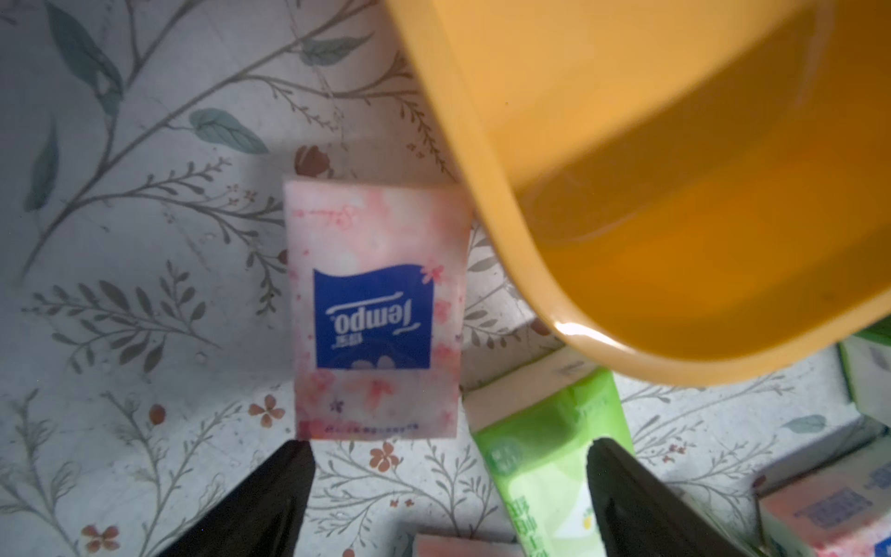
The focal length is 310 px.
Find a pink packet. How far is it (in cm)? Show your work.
Location: (376, 242)
Edge pixels: (377, 186), (377, 438)
Apparent size = 438 − 186 = 252 px
True size ≈ 7.0 cm
Distance = focal length × true size / apparent size = 310 × 7.0 / 252 = 8.6 cm
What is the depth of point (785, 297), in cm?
6.1
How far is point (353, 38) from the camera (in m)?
0.097
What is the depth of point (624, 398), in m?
0.138
